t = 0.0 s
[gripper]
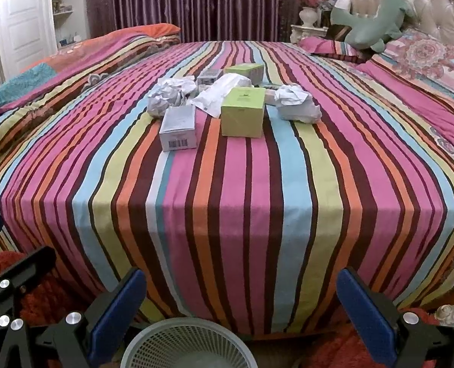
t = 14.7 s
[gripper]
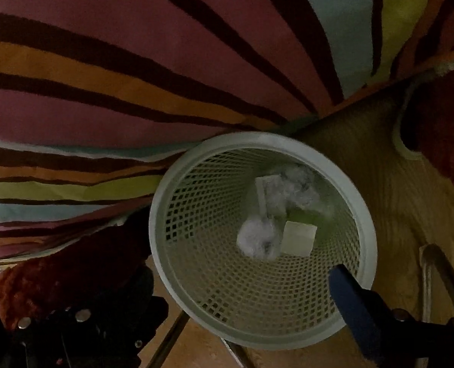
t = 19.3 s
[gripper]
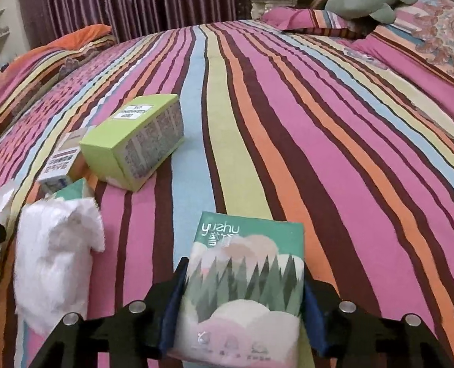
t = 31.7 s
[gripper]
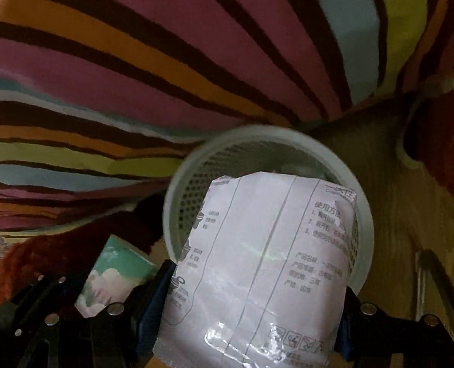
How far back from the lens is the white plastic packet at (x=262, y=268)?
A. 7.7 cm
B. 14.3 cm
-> A. 7.7 cm
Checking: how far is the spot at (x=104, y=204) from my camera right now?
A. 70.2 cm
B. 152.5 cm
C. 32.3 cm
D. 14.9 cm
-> C. 32.3 cm
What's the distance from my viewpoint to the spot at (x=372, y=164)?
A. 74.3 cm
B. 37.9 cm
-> B. 37.9 cm
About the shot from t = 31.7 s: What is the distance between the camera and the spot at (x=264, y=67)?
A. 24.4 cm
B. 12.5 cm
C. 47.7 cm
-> B. 12.5 cm
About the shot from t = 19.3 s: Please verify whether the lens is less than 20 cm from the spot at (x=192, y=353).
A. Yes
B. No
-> A. Yes
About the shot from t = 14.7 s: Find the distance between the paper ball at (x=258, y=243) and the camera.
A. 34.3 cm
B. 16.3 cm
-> A. 34.3 cm
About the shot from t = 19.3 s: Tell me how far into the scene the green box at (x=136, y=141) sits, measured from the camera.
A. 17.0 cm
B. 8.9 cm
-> A. 17.0 cm
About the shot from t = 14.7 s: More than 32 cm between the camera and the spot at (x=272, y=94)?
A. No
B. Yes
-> A. No
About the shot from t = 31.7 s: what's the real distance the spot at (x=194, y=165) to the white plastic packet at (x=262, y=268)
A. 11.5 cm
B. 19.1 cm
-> B. 19.1 cm
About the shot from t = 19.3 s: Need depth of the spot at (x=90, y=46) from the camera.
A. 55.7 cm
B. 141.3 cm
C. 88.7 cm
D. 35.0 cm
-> C. 88.7 cm
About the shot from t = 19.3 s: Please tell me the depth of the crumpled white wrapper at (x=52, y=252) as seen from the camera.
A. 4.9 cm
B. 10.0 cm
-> B. 10.0 cm
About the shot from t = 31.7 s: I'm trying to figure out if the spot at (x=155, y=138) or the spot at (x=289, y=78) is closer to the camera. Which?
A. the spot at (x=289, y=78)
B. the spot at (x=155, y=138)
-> A. the spot at (x=289, y=78)
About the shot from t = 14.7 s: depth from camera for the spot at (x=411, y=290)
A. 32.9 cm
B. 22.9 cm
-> A. 32.9 cm
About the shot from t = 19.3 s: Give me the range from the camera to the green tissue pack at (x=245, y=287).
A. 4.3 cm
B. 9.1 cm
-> B. 9.1 cm
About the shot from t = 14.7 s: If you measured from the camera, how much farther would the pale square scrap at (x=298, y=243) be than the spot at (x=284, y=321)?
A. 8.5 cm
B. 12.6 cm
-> A. 8.5 cm
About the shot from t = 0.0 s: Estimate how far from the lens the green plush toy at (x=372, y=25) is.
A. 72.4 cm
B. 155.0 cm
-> A. 72.4 cm
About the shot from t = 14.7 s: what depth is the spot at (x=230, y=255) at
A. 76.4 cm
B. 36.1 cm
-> B. 36.1 cm
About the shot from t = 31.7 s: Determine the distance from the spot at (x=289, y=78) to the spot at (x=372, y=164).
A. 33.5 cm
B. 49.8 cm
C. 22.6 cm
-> A. 33.5 cm
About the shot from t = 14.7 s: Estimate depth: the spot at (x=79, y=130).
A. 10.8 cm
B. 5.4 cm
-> A. 10.8 cm
